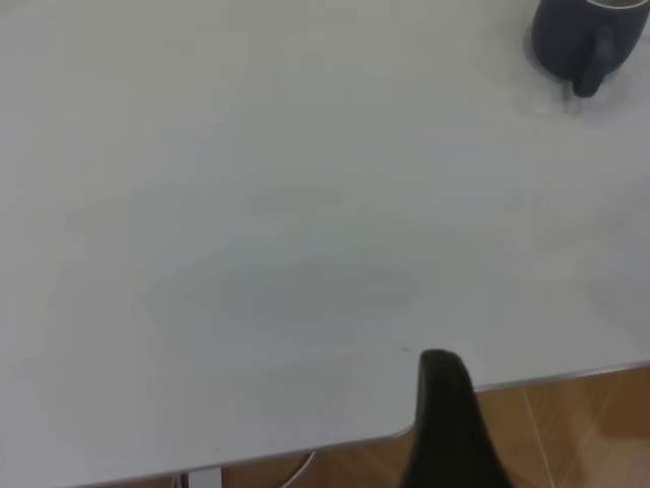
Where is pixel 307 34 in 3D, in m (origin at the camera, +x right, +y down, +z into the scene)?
(-0.024, -0.208, 0.599)

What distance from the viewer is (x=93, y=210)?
515 millimetres

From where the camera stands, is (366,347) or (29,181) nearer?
(366,347)

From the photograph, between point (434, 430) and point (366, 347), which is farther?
point (366, 347)

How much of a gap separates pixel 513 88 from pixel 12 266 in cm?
45.1

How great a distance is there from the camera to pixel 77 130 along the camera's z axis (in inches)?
21.68

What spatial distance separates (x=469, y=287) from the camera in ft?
1.58

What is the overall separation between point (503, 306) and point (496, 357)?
41mm

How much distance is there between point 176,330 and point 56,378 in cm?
8.9

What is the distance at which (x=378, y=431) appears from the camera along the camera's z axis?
435 millimetres

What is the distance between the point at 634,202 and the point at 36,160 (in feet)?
1.65

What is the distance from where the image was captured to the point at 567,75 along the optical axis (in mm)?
563

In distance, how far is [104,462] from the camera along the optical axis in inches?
16.89

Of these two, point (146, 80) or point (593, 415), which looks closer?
point (146, 80)

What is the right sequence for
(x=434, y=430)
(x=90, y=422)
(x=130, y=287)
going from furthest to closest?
1. (x=130, y=287)
2. (x=90, y=422)
3. (x=434, y=430)

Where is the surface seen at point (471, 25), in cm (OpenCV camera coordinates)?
(13.4, -21.7, 60.3)

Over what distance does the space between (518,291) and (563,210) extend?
3.33 inches

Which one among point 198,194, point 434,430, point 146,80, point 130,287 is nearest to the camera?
point 434,430

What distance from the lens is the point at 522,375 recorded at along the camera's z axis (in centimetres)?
45.2

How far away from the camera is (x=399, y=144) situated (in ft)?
1.78

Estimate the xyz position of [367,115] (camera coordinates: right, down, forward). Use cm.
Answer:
(3.1, -12.2, 55.7)

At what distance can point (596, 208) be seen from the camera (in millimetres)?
512

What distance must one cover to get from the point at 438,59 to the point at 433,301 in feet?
0.80
